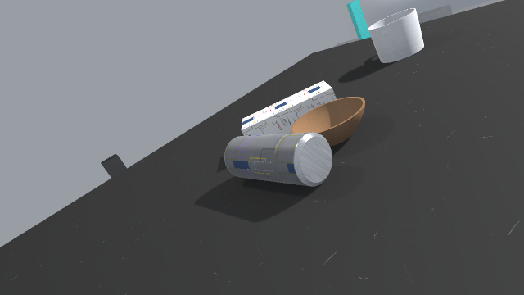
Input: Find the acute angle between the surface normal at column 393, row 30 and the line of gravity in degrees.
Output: About 88 deg
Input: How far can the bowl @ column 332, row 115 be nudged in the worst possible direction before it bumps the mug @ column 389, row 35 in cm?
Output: About 21.2 cm
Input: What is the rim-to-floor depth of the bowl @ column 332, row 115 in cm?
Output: About 2.8 cm
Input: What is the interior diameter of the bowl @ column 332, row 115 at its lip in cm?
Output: About 9.0 cm
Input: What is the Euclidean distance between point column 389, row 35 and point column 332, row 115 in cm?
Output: About 22.9 cm
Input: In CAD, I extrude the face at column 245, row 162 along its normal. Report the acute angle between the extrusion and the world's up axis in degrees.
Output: About 69 deg
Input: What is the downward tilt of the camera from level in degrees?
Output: About 19 deg
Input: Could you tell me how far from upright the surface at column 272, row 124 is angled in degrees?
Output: About 0 deg
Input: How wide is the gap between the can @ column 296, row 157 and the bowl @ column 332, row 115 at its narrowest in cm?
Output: About 1.2 cm
